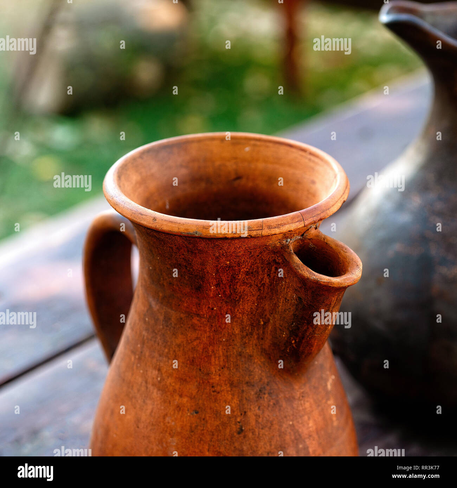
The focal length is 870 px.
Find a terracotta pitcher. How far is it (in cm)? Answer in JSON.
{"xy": [221, 301], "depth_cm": 36.7}
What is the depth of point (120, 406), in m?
0.394
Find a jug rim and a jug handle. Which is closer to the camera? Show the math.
Jug rim: pixel (206, 225), depth ≈ 34.4 cm
Jug handle: pixel (109, 276), depth ≈ 44.9 cm
Comparison: 34.4 < 44.9
Closer to the camera: jug rim
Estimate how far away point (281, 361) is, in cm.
37.7
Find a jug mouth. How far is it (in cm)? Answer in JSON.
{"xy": [226, 185], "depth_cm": 42.1}
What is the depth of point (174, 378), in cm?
37.8
